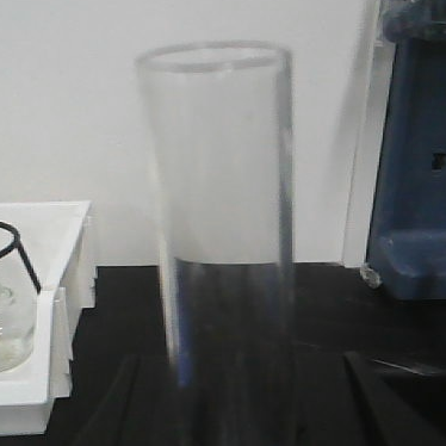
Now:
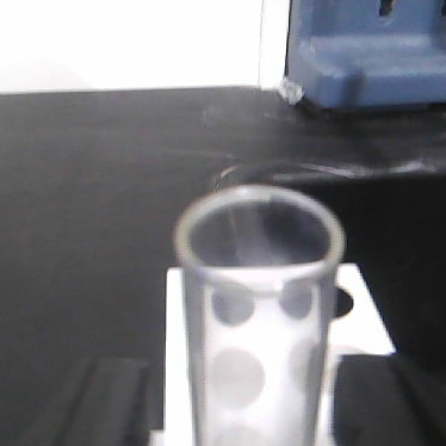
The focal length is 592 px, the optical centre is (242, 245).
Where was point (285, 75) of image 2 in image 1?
[366, 260]
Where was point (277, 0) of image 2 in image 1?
[361, 199]
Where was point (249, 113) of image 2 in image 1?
[333, 296]
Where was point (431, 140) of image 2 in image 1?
out of view
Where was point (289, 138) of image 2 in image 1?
[367, 328]
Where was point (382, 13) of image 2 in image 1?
out of view
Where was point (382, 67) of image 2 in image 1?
out of view
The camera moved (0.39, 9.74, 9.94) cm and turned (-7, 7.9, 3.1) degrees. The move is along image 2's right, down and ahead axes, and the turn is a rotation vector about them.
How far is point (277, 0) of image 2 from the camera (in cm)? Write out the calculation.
Match in image 1: (361, 199)
Lens distortion: small
With the camera's turn undone = (361, 199) rotated by (7, -7.9, -3.1) degrees = (275, 122)
Parallax in y = 122 - 0 = 122 px
Pixels from centre = 122 - 245 = -123 px
Depth = (focal length * move down - pixels from centre * move ahead) / parallax = (592 * 9.74 - (-123) * 9.94) / 122 = (5766.08 - (-1222.62)) / 122 = 6988.7 / 122 = 57.3 cm
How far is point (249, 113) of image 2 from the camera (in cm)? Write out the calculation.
Match in image 1: (333, 296)
Lens distortion: small
With the camera's turn undone = (333, 296) rotated by (7, -7.9, -3.1) degrees = (251, 221)
Parallax in y = 221 - 113 = 108 px
Pixels from centre = 221 - 245 = -24 px
Depth = (focal length * move down - pixels from centre * move ahead) / parallax = (592 * 9.74 - (-24) * 9.94) / 108 = (5766.08 - (-238.56)) / 108 = 6004.64 / 108 = 55.6 cm
